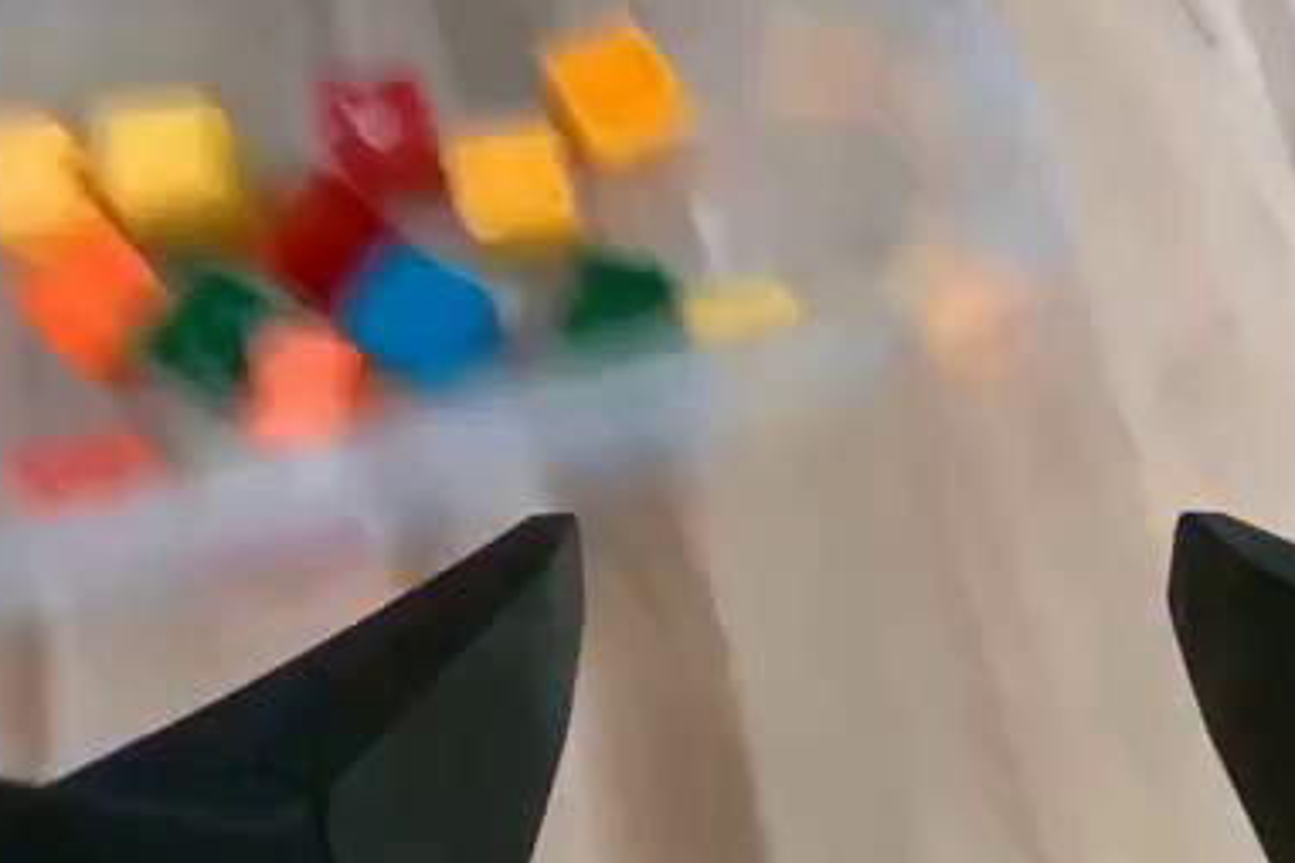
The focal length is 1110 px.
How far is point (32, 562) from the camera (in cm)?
29.6
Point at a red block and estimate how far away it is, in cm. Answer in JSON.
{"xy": [375, 113], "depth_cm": 33.3}
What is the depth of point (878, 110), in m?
0.37
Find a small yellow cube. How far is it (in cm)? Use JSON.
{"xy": [610, 76], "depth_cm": 34.4}
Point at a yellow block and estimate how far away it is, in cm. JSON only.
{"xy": [35, 208], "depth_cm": 29.2}
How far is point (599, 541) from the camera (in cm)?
31.5
